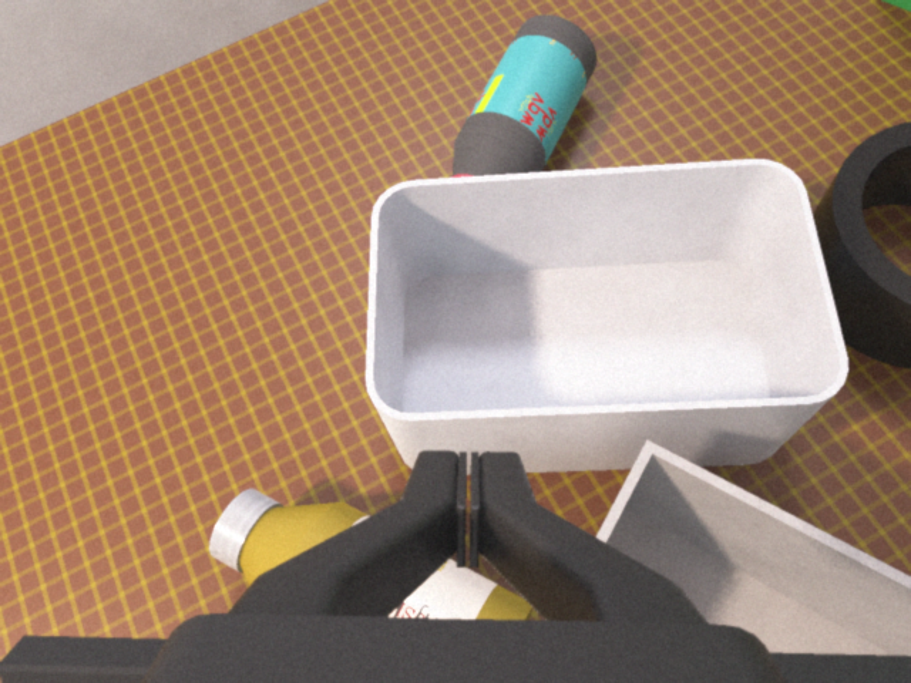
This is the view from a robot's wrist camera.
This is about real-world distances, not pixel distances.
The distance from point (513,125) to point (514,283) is 7.4 cm.
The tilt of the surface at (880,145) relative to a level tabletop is 0°.
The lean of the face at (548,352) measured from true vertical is 90°.
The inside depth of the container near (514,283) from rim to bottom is 7.3 cm.
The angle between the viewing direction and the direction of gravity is 25°.
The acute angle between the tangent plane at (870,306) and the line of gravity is 0°.
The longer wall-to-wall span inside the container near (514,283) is 16.3 cm.
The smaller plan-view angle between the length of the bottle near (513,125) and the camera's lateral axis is 64°.
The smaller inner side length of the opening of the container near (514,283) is 9.7 cm.
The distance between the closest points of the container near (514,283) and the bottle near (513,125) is 1.1 cm.
